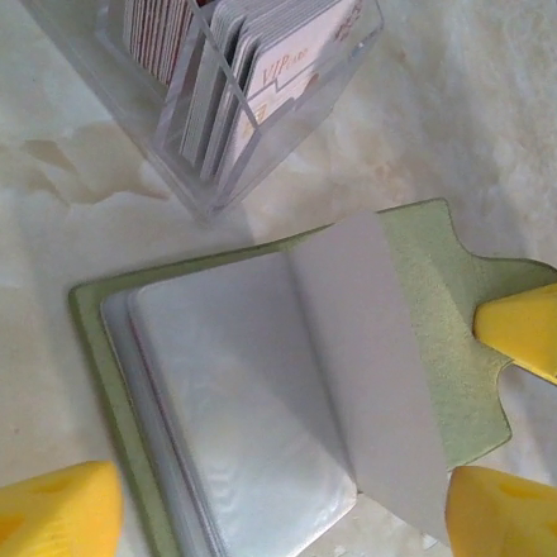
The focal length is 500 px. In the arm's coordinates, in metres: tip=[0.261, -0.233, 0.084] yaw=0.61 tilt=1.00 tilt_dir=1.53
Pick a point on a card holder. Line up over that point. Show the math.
Card holder: pixel (90, 31)
Where the gripper would land: (125, 476)
Error right in the image ≈ -0.028 m
Error up in the image ≈ 0.135 m
Image right, in the arm's axes = (cos(yaw), sin(yaw)) = (cos(0.61), sin(0.61)) = (0.820, 0.573)
Image up, in the arm's axes = (-sin(yaw), cos(yaw)) = (-0.573, 0.820)
Move = error right · image right + error up · image up = -0.028 · (0.820, 0.573) + 0.135 · (-0.573, 0.820) = (-0.100, 0.095) m
Target = tip + move = (0.261, -0.233) + (-0.100, 0.095) = (0.161, -0.138) m
Length of the move = √((-0.100)² + 0.095²) = 0.138 m
Lined up already (within 0.02 m)? 0.138 ≥ 0.02, so no
